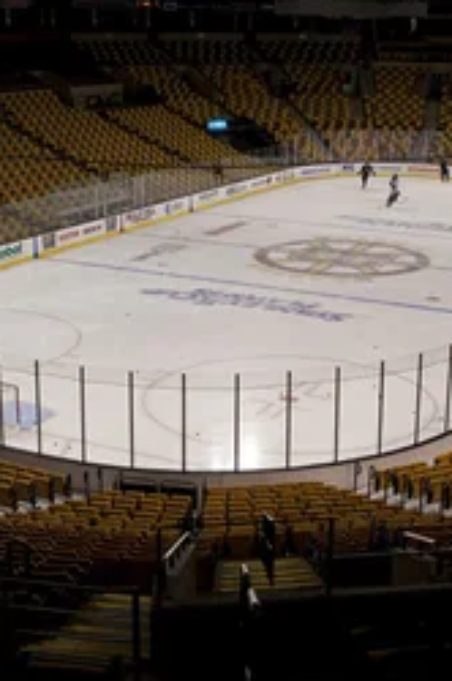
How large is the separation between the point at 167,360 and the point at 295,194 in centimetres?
1974

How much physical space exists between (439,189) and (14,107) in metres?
14.0

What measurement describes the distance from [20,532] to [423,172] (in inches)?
1292

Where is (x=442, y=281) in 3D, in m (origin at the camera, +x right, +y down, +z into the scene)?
(4.50, -1.21, 23.45)

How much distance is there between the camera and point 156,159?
1425 inches

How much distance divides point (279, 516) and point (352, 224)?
20.6 meters

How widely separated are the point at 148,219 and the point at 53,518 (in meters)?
20.8

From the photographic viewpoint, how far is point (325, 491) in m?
12.0

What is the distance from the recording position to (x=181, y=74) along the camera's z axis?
43155mm

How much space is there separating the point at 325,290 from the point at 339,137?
20515 mm

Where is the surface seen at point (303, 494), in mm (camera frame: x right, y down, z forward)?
(810, 1606, 11761)

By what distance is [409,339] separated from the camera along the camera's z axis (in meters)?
18.7

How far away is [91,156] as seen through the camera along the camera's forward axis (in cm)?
3365

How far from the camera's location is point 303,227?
29925 millimetres

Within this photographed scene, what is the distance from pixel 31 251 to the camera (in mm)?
25772

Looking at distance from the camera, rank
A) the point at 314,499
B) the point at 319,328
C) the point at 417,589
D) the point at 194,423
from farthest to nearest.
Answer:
the point at 319,328 > the point at 194,423 > the point at 314,499 > the point at 417,589

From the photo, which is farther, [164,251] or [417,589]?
[164,251]

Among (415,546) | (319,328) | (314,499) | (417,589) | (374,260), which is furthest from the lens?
(374,260)

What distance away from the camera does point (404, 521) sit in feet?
33.1

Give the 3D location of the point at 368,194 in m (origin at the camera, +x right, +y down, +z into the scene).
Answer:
(4.56, -4.64, 35.97)

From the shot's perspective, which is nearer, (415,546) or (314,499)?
(415,546)

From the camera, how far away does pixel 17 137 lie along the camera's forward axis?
32.2m

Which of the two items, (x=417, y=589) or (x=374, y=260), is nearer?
(x=417, y=589)
